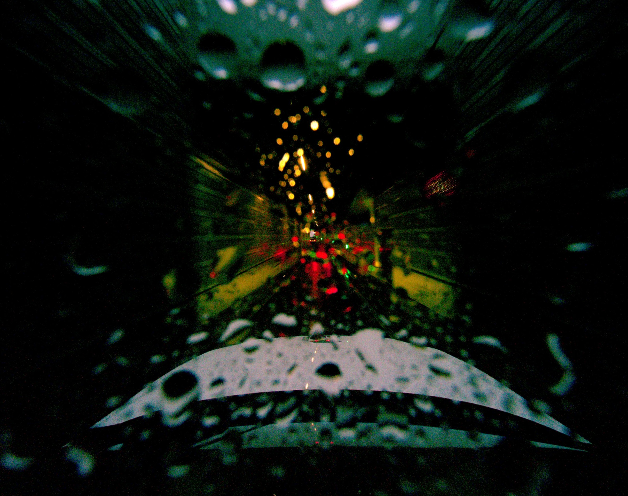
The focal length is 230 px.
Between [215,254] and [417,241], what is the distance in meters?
4.90

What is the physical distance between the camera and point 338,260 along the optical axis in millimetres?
23080

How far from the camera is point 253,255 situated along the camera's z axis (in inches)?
328

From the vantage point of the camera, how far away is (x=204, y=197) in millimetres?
4825

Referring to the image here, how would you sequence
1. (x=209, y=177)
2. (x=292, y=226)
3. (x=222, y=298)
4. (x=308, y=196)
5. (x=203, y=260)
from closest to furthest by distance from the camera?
(x=203, y=260), (x=209, y=177), (x=222, y=298), (x=308, y=196), (x=292, y=226)

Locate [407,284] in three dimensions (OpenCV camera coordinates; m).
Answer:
(2.59, 1.10, 6.86)

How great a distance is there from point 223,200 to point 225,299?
2.42 m

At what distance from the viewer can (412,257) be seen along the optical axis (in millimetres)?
6366

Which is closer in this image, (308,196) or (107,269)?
(107,269)

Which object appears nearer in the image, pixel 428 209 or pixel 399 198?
pixel 428 209

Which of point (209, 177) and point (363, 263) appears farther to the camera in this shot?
point (363, 263)

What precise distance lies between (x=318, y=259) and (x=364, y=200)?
1115cm

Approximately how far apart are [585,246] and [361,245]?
1193cm

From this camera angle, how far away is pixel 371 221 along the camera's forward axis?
11272 mm

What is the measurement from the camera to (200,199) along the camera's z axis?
15.5ft

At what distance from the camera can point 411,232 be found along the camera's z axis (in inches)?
253

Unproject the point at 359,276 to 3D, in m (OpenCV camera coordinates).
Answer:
(1.99, 1.42, 11.34)

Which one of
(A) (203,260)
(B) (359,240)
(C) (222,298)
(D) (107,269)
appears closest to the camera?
(D) (107,269)

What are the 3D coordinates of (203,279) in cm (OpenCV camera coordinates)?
(-231, 66, 474)

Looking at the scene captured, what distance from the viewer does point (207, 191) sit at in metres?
5.01

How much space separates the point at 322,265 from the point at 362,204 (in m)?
10.8

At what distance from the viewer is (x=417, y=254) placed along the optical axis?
6094 millimetres

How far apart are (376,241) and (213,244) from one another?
7.49 meters
